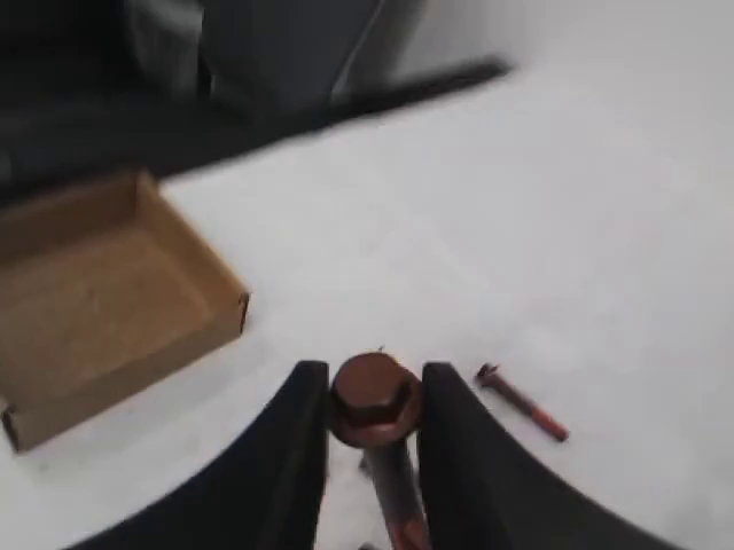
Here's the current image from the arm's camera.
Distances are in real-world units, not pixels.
Between the point at x=664, y=528 and the point at x=602, y=275, the distance is 23.2 centimetres.
The estimated depth of the point at x=664, y=528 from the camera is 36.3 centimetres.
Looking through the camera, the point at x=439, y=392 is about 10.0 centimetres away.
The point at x=673, y=523 is at a depth of 36.7 centimetres.
The depth of the point at x=314, y=148 is 59.6 centimetres.
